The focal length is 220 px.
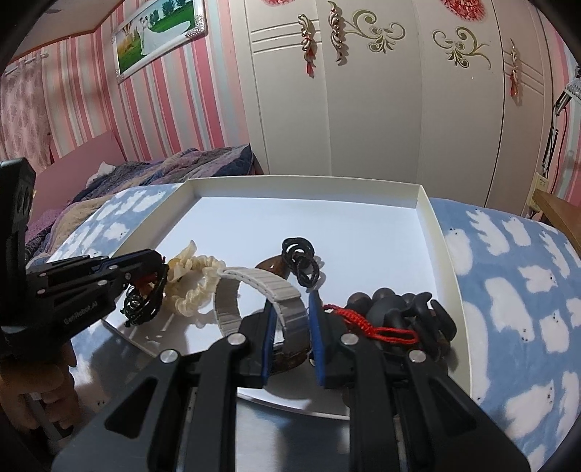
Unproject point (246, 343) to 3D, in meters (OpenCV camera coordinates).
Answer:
(-0.016, 0.039, 0.075)

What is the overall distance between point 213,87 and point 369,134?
1.347m

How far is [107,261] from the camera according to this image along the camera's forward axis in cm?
13.2

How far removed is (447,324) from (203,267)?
0.192 m

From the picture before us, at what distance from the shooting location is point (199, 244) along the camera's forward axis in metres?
0.243

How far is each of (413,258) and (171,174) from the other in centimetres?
131.9

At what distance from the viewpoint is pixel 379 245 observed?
21.1 centimetres

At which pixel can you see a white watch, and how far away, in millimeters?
(256, 284), 117 millimeters

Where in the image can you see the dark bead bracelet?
(399, 309)

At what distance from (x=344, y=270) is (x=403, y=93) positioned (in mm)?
868

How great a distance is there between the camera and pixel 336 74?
2.316 ft

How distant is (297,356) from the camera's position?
11.5cm

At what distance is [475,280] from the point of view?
0.514ft

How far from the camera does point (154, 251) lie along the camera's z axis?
0.537 feet

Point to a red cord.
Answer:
(367, 327)

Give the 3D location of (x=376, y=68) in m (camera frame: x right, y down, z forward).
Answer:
(0.333, -0.666, 0.639)

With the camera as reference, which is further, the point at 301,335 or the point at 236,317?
the point at 236,317

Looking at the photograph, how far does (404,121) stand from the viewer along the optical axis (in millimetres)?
742

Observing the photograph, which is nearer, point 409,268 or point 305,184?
point 409,268

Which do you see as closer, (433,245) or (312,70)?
(433,245)
